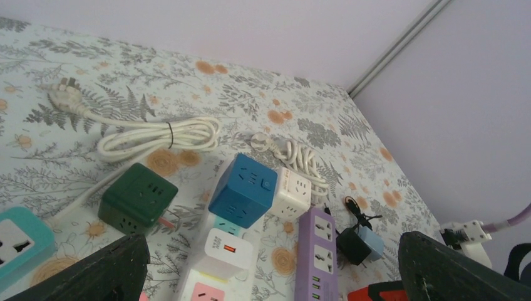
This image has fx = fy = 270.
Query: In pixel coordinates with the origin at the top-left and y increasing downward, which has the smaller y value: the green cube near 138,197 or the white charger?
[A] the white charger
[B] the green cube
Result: B
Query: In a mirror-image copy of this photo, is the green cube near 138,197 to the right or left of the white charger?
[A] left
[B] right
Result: B
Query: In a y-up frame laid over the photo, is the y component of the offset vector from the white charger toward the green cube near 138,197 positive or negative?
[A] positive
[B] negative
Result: A
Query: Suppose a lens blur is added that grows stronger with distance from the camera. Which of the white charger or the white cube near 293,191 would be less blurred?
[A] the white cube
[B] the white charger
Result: B
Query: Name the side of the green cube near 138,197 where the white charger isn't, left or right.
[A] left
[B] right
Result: A
